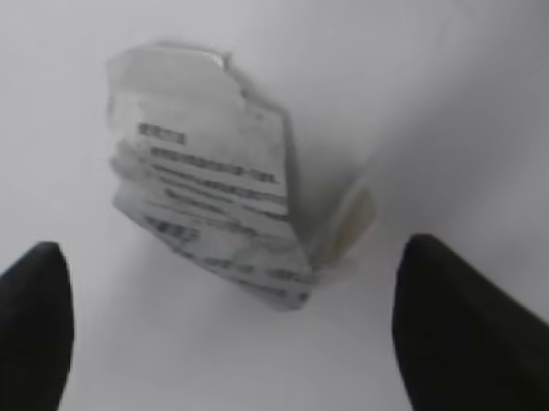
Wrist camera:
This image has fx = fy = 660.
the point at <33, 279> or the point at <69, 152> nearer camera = the point at <33, 279>
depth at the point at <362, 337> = 19.7 cm
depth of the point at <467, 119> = 17.1 cm
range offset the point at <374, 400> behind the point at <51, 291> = 9.7 cm
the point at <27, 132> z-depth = 17.4 cm
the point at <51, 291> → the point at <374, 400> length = 12.5 cm
